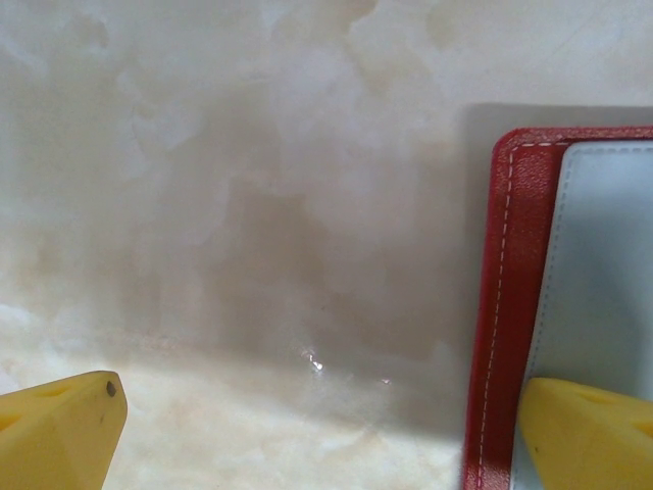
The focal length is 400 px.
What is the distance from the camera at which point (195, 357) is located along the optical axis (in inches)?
4.52

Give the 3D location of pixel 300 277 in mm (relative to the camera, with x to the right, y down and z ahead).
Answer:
(-5, 7, 103)

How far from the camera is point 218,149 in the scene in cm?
10.2

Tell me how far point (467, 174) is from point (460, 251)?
1.8cm

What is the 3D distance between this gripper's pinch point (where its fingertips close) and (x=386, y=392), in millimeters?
20

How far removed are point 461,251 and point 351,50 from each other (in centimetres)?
5.3

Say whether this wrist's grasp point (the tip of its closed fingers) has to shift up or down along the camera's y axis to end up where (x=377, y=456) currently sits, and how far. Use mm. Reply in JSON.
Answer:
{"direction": "down", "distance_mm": 22}

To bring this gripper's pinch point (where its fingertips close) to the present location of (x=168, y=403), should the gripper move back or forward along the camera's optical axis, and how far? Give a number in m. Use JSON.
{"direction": "forward", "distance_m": 0.026}

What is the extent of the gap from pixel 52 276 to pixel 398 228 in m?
0.104

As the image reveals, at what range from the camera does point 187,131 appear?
4.06 inches

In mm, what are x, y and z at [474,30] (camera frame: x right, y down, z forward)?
(33, -47, 85)

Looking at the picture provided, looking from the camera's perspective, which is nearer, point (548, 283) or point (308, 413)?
point (548, 283)

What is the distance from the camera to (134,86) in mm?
104

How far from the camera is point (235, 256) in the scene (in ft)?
0.349

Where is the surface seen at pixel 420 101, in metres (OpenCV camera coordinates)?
(0.023, -0.033, 0.090)

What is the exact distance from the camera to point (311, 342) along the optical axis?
10.6 cm

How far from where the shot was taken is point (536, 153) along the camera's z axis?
3.28 inches

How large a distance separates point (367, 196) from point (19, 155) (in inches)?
4.01

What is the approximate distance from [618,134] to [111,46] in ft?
0.396

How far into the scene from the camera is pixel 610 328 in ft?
0.290

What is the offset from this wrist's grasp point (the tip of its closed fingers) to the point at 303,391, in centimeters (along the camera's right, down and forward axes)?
(-0.5, 0.5, 1.5)

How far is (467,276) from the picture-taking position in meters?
0.094

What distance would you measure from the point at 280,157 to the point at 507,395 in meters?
0.080

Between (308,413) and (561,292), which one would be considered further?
(308,413)
